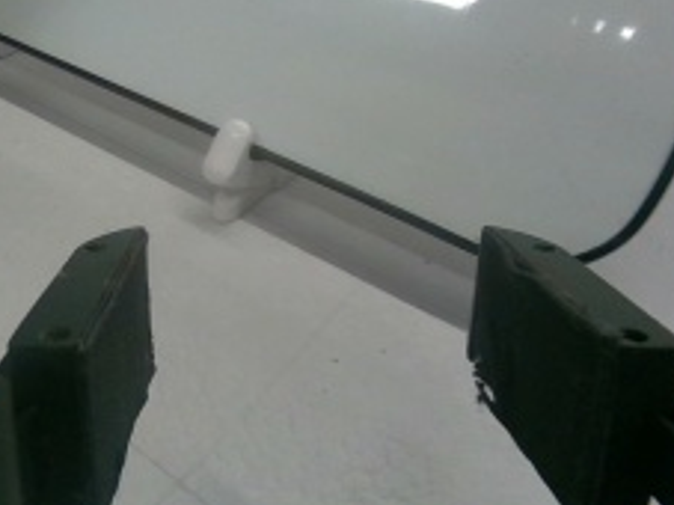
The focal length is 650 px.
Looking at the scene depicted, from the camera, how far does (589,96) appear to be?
0.593 ft

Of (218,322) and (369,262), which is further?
(369,262)

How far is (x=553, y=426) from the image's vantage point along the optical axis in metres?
0.08

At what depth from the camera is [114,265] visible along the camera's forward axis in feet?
0.28

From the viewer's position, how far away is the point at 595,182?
0.591 ft

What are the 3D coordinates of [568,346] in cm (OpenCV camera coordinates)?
(2.7, 1.1, 8.1)

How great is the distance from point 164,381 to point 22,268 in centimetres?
6.7

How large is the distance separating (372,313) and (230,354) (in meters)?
0.05

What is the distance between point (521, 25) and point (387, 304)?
0.09 meters

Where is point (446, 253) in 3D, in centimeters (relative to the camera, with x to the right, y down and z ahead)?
(3.6, 0.0, 22.6)

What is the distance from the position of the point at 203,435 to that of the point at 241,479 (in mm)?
16

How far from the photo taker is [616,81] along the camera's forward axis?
0.586 feet

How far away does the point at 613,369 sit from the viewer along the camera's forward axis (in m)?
0.07

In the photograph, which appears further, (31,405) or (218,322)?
(218,322)

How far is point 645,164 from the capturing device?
0.18m

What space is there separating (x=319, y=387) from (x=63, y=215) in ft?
0.37

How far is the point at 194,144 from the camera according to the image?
25.9 cm

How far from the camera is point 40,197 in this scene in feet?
0.74

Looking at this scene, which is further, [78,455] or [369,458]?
[369,458]

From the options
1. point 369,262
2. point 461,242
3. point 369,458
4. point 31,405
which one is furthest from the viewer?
point 369,262

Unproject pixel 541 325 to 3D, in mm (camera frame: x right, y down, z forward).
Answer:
(26, 9, 87)

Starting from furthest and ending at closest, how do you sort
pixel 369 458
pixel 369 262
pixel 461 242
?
1. pixel 369 262
2. pixel 461 242
3. pixel 369 458
